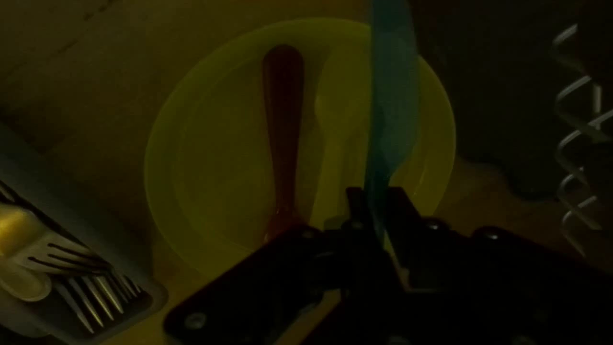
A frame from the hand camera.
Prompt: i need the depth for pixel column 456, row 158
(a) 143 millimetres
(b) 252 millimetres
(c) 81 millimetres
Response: b

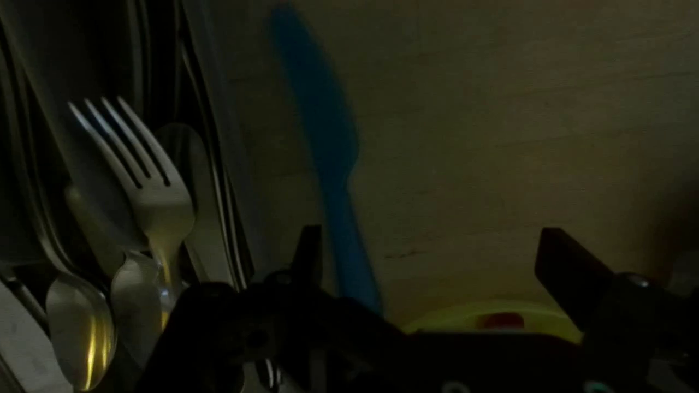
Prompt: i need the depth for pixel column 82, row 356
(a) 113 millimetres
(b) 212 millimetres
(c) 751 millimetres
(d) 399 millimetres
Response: b

